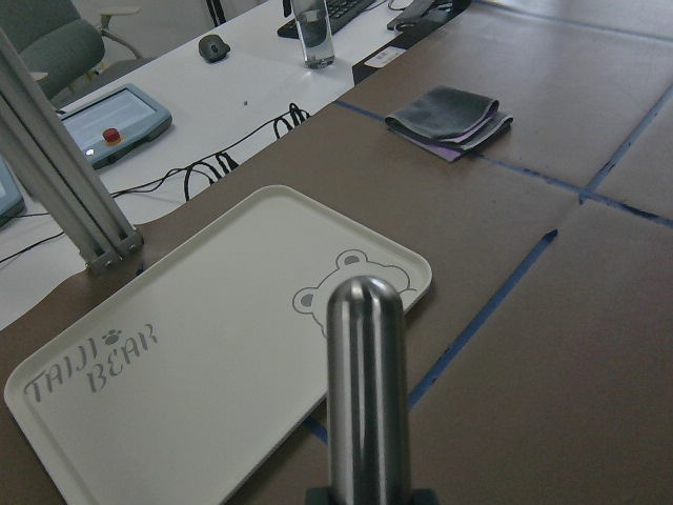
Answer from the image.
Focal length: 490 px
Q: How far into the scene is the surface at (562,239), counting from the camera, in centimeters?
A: Approx. 51.0 centimeters.
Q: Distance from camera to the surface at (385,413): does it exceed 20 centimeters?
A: No.
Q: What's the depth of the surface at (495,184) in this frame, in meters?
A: Approx. 0.581 meters.
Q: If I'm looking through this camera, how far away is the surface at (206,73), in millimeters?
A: Approx. 1132 millimeters.
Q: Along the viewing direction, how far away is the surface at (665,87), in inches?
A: Approx. 25.9 inches.
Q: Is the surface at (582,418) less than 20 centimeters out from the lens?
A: No.
